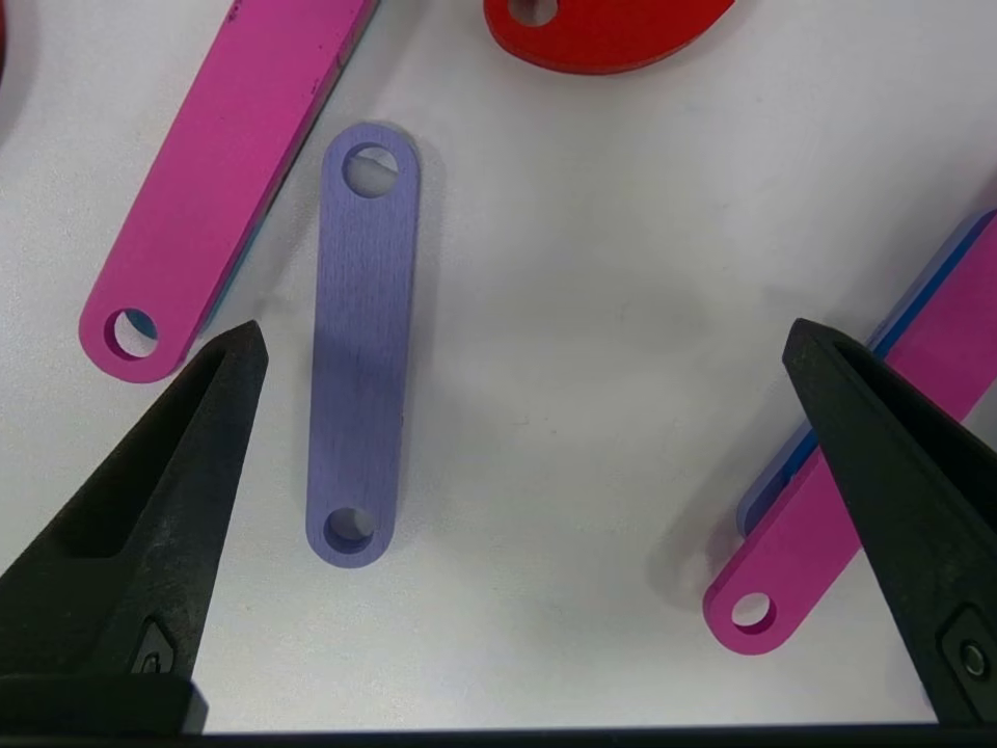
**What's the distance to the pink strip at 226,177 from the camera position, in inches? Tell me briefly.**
Seen from the camera, the pink strip at 226,177 lies at a depth of 4.7 inches.

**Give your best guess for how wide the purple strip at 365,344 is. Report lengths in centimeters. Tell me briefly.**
From the image, the width of the purple strip at 365,344 is estimated at 1.9 centimeters.

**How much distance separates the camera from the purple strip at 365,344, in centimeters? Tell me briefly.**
The purple strip at 365,344 has a depth from the camera of 13.0 centimeters.

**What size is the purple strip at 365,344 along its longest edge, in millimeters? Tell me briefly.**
End to end, the purple strip at 365,344 spans about 89 millimeters.

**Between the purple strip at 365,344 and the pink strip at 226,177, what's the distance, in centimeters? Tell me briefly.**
Going straight from the purple strip at 365,344 to the pink strip at 226,177 covers 3.9 centimeters.

